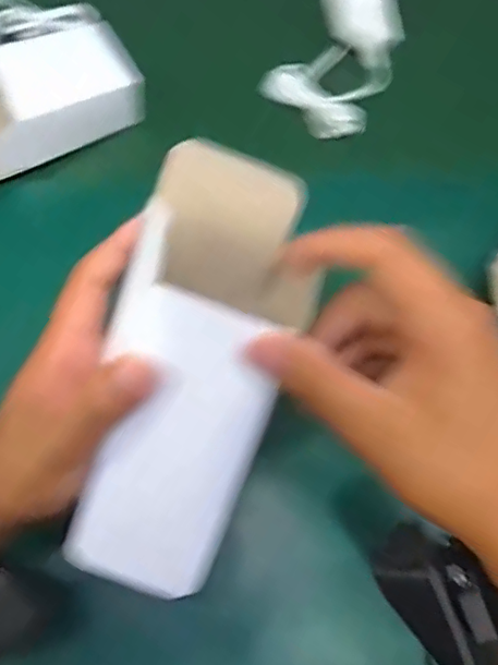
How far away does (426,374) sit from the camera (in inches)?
9.43

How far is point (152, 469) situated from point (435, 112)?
42.8 cm

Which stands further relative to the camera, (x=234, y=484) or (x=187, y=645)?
(x=187, y=645)

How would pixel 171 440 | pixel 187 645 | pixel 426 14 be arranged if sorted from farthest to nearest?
pixel 426 14
pixel 187 645
pixel 171 440

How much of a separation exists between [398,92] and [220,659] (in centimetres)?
47.4

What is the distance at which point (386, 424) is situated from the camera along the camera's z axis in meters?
0.237

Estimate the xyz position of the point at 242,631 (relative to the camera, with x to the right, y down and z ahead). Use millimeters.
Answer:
(-4, 164, 339)

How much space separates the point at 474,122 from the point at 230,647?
459mm

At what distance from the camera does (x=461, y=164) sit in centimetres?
54.8

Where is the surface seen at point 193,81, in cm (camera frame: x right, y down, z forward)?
(-6.1, -27.4, 66.9)

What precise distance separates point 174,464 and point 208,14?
543 millimetres

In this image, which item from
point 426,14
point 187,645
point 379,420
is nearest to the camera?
point 379,420

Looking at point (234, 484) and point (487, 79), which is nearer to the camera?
point (234, 484)

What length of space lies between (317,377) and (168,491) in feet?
0.299

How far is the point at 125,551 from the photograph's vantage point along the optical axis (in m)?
0.286

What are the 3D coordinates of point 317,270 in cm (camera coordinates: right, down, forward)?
(2.9, -2.6, 26.0)

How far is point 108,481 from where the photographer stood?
27.9 cm

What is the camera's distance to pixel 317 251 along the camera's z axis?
0.840 ft

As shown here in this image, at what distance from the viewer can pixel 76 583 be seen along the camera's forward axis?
1.176ft

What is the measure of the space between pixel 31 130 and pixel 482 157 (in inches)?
14.73

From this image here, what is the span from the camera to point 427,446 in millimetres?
235

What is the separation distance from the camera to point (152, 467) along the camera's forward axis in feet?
0.906

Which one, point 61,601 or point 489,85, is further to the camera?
point 489,85
